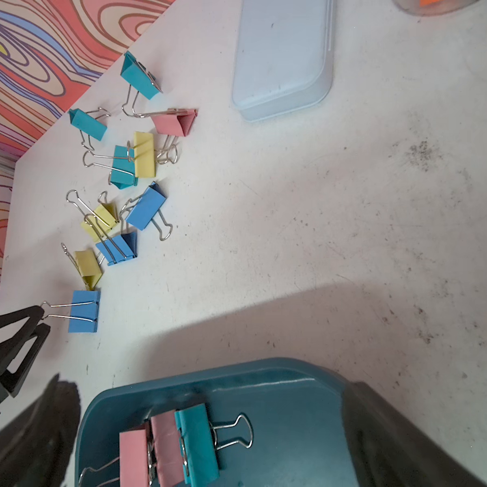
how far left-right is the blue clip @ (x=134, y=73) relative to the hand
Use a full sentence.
Lining my fingers up with the blue clip @ (x=134, y=73) takes a sideways move of 4.3 inches left.
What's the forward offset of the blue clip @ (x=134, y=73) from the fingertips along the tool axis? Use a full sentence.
Depth-wise, along the approach, the blue clip @ (x=134, y=73) lies in front of the fingers by 14.1 inches.
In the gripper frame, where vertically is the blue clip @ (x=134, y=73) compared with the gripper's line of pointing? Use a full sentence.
According to the wrist camera, the blue clip @ (x=134, y=73) sits relative to the claw's center line at 4.5 inches up.
